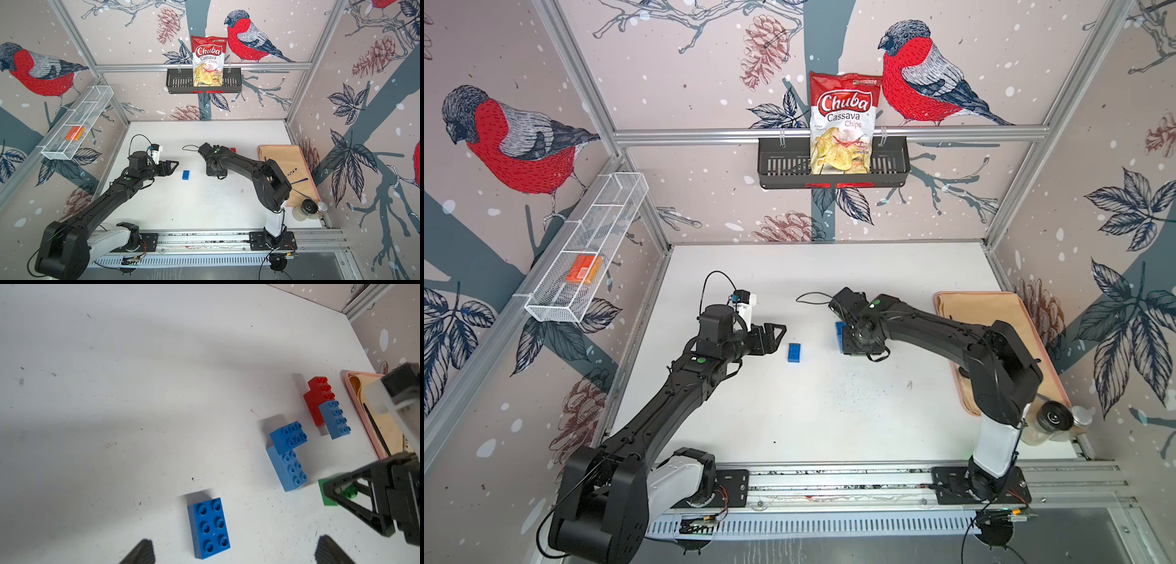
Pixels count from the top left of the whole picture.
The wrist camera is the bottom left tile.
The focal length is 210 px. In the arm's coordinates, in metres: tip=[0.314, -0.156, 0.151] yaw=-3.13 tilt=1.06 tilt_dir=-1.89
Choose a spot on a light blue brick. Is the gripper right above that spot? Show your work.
Light blue brick: at (290, 470)
Going straight down, the gripper lands at: (160, 548)
Gap right in the image ≈ 0.155 m
Gap up in the image ≈ 0.087 m
Image right, in the arm's axes = (cos(yaw), sin(yaw)) = (cos(-3.13), sin(-3.13)) = (-1.000, -0.012)
Image up, in the arm's axes = (-sin(yaw), cos(yaw)) = (0.012, -1.000)
Move = gap right · image right + gap up · image up = 0.155 · (-1.000, -0.012) + 0.087 · (0.012, -1.000) = (-0.154, -0.089) m
New position = tip + move = (0.314, -0.156) + (-0.154, -0.089) = (0.160, -0.245) m
Length of the move = √((-0.154)² + (-0.089)²) = 0.178 m
Lined up (within 0.02 m)? 0.178 ≥ 0.02, so no
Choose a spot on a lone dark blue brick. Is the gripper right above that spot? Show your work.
Lone dark blue brick: at (208, 528)
Going straight down, the gripper lands at: (160, 548)
Gap right in the image ≈ 0.040 m
Gap up in the image ≈ 0.017 m
Image right, in the arm's axes = (cos(yaw), sin(yaw)) = (cos(-3.13), sin(-3.13)) = (-1.000, -0.012)
Image up, in the arm's axes = (-sin(yaw), cos(yaw)) = (0.012, -1.000)
Move = gap right · image right + gap up · image up = 0.040 · (-1.000, -0.012) + 0.017 · (0.012, -1.000) = (-0.040, -0.017) m
New position = tip + move = (0.314, -0.156) + (-0.040, -0.017) = (0.274, -0.173) m
Length of the move = √((-0.040)² + (-0.017)²) = 0.043 m
Lined up (within 0.02 m)? 0.043 ≥ 0.02, so no
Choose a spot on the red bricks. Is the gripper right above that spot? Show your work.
Red bricks: at (318, 395)
Going straight down, the gripper lands at: (160, 548)
Gap right in the image ≈ 0.242 m
Gap up in the image ≈ 0.232 m
Image right, in the arm's axes = (cos(yaw), sin(yaw)) = (cos(-3.13), sin(-3.13)) = (-1.000, -0.012)
Image up, in the arm's axes = (-sin(yaw), cos(yaw)) = (0.012, -1.000)
Move = gap right · image right + gap up · image up = 0.242 · (-1.000, -0.012) + 0.232 · (0.012, -1.000) = (-0.239, -0.235) m
New position = tip + move = (0.314, -0.156) + (-0.239, -0.235) = (0.075, -0.391) m
Length of the move = √((-0.239)² + (-0.235)²) = 0.335 m
Lined up (within 0.02 m)? 0.335 ≥ 0.02, so no
